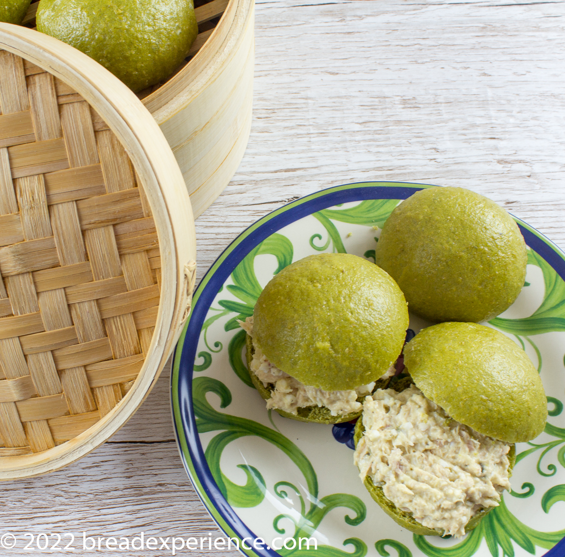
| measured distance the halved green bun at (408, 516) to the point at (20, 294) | 9 inches |
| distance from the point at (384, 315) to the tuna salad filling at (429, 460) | 3 inches |
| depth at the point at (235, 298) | 17 inches |
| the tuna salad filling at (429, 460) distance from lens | 15 inches |
